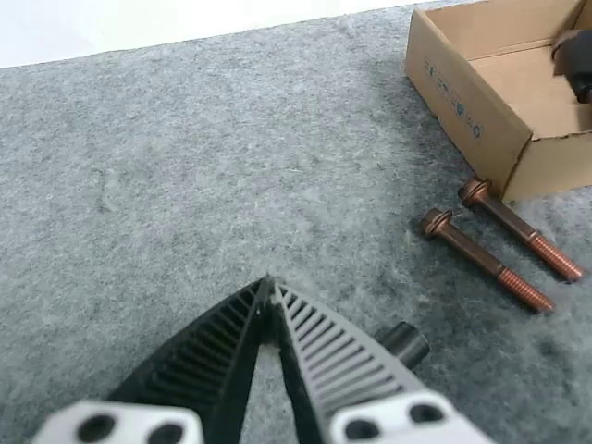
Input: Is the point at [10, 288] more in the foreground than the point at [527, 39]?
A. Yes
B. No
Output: A
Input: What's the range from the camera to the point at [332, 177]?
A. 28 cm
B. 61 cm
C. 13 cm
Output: A
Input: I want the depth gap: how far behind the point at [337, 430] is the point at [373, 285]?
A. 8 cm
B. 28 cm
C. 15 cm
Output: C
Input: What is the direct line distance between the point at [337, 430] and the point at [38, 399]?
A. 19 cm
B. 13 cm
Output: A
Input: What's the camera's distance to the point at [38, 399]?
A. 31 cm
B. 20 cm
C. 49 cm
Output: B
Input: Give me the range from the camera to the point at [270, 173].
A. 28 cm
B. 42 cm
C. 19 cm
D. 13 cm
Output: A
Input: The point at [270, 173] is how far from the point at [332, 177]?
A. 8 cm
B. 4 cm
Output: B
